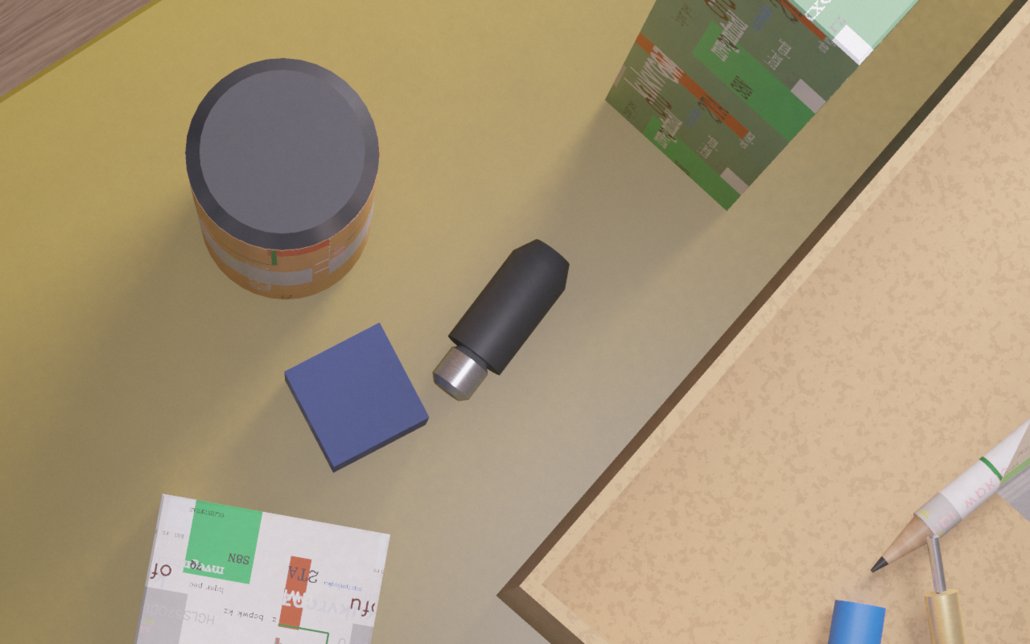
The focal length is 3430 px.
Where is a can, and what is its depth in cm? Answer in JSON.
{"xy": [283, 176], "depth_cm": 93.3}
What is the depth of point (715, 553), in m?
1.061
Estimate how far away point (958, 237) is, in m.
1.075
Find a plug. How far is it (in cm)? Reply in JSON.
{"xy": [502, 318], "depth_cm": 104.7}
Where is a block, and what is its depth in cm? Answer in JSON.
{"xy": [356, 397], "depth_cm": 103.0}
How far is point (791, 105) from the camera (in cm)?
89.7
